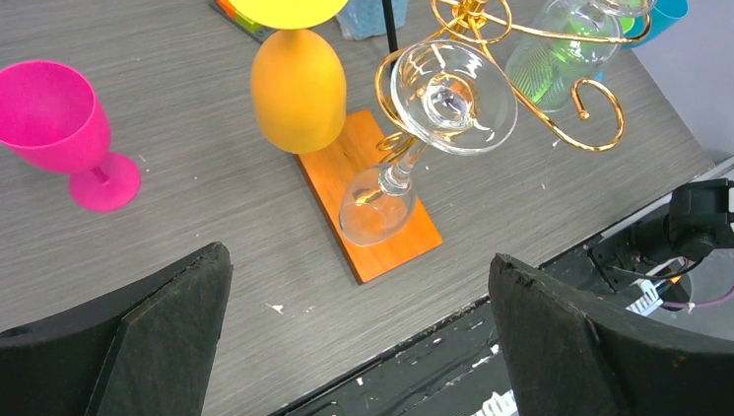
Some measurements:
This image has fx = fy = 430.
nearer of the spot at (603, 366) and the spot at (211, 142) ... spot at (603, 366)
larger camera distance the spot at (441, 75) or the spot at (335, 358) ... spot at (335, 358)
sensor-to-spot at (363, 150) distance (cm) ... 56.7
